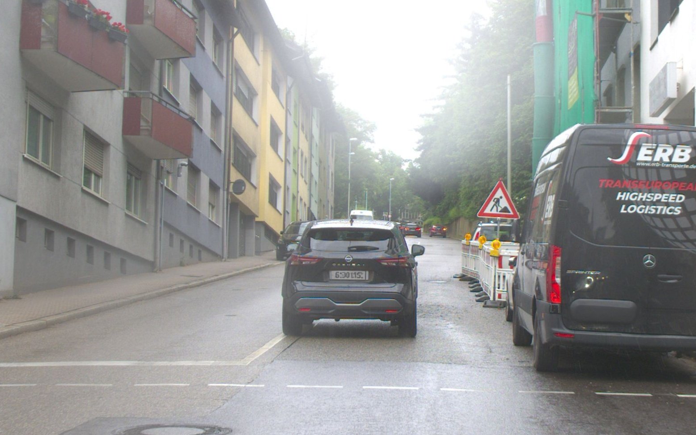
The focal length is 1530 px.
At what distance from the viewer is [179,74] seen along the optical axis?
1826 inches

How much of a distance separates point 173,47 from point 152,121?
349 cm

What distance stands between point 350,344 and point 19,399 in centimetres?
709

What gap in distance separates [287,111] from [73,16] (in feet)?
152

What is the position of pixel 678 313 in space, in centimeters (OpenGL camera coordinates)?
(321, -93, -1486)

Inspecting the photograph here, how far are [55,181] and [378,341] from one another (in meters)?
12.2

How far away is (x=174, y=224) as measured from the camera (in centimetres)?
4270

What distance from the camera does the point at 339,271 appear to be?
64.6 ft

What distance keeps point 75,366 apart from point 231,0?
130ft

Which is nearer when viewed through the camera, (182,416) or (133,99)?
(182,416)

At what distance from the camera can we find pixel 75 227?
3190cm

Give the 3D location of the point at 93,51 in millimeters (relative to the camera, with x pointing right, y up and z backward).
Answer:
(-4869, 3168, -29247)

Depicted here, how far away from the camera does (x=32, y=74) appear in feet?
91.5

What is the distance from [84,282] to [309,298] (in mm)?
14048

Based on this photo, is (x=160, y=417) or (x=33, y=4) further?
(x=33, y=4)

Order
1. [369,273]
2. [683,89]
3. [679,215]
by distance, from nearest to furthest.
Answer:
[679,215] < [369,273] < [683,89]

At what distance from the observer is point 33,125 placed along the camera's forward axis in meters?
28.0

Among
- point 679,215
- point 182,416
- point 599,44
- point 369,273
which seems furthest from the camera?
point 599,44

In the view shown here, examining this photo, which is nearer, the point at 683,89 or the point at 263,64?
the point at 683,89

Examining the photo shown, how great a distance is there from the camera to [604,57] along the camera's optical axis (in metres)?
31.4

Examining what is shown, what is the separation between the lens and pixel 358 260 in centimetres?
1967

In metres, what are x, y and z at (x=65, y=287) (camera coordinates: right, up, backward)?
(-5.75, -1.41, -31.02)

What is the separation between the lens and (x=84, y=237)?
107ft
